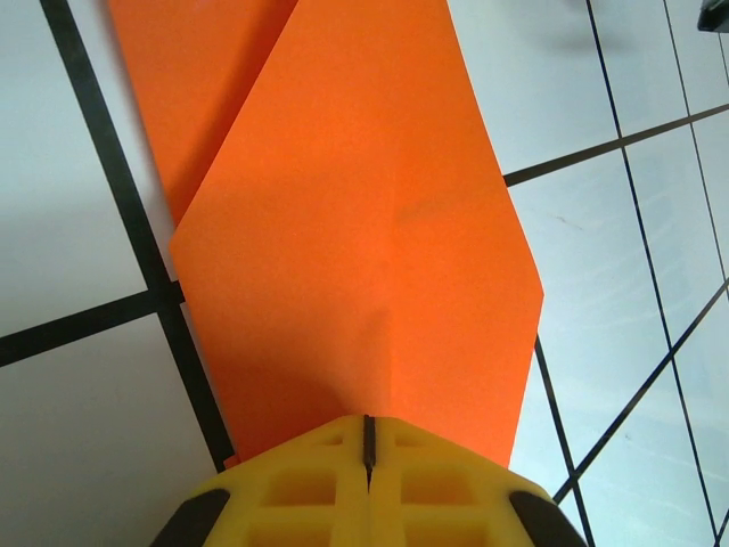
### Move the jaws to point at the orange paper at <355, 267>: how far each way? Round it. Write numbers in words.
Zero centimetres left; three centimetres up.

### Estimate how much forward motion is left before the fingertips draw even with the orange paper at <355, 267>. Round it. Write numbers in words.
Two centimetres.

